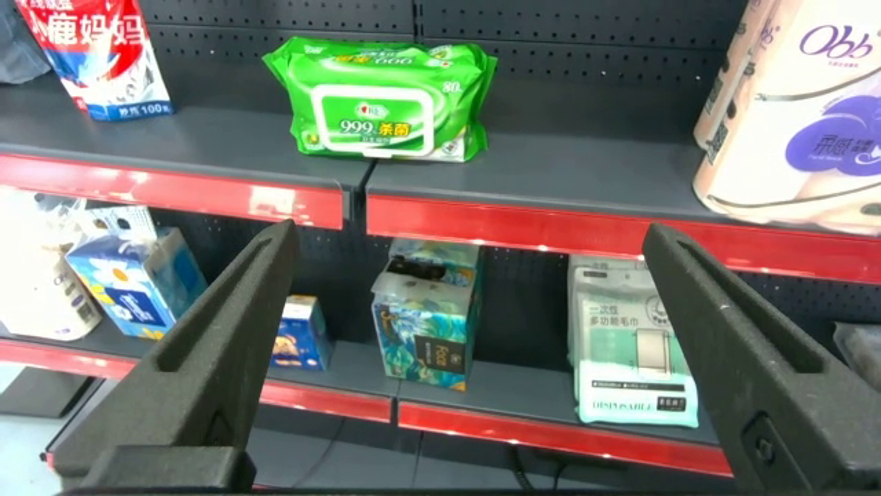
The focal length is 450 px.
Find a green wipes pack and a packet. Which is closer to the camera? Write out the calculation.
Green wipes pack: at (387, 97), depth ≈ 41.5 cm
Packet: at (90, 32), depth ≈ 49.1 cm
Comparison: 41.5 < 49.1
Closer: green wipes pack
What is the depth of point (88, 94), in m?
0.518
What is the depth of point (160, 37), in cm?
66.2
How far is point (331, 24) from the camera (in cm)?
61.8
